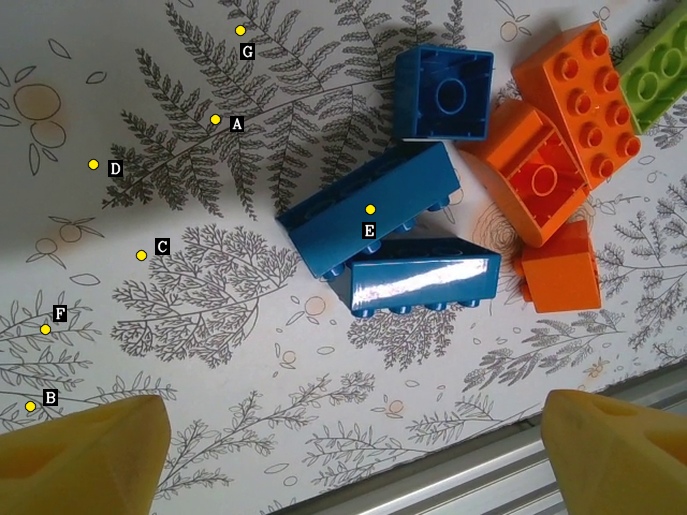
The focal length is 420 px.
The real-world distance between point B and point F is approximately 3.3 cm.
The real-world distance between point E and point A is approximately 6.6 cm.
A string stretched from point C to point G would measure 8.9 cm.
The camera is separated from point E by 14.5 cm.
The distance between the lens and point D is 14.3 cm.
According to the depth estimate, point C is 15.5 cm from the camera.
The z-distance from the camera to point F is 15.1 cm.
